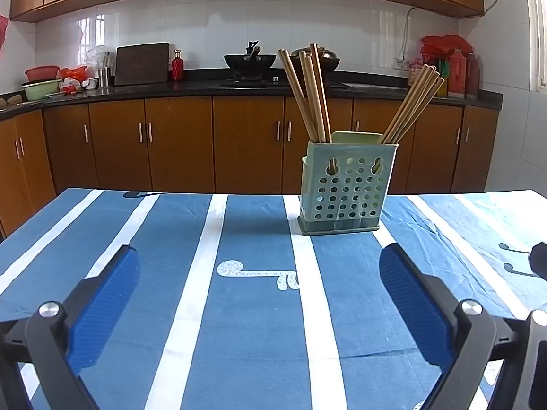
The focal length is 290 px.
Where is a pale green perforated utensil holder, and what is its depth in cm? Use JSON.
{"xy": [344, 173], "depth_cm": 39.8}
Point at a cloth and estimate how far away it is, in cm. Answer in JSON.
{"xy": [260, 346], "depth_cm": 23.6}
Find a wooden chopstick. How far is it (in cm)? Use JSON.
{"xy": [289, 71], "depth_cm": 32.2}
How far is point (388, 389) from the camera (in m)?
0.178
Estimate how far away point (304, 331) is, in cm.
25.4
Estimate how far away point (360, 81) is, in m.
2.036
